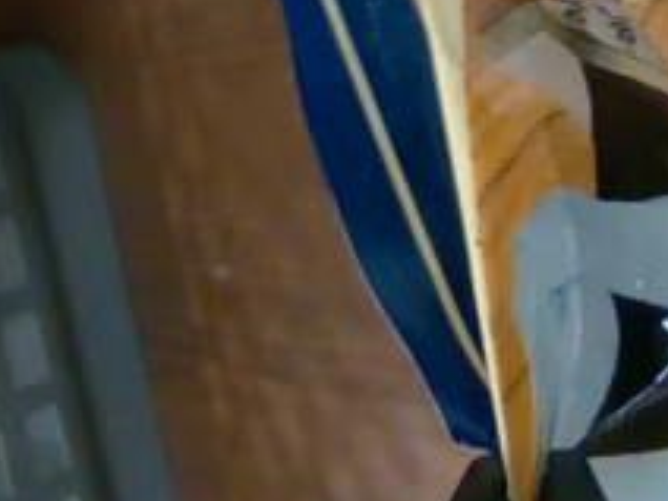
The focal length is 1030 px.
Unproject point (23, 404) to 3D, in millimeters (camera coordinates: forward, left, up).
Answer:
(403, 107, -54)

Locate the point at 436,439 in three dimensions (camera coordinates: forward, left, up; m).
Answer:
(0.336, -0.034, -0.060)

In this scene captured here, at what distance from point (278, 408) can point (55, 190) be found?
0.121 m

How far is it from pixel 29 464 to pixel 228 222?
11.3 centimetres

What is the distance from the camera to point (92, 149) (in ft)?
1.426

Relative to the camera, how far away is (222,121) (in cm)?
37.3

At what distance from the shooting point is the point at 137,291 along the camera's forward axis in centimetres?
44.4

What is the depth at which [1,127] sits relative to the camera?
1.310 ft

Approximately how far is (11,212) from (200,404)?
10.3 cm

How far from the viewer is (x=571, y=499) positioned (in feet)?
0.277

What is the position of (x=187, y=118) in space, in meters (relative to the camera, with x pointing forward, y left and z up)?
(0.388, 0.051, 0.049)

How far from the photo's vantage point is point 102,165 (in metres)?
0.438

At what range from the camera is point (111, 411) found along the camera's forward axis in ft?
1.444

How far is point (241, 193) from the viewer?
375 millimetres

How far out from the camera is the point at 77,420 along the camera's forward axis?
421mm
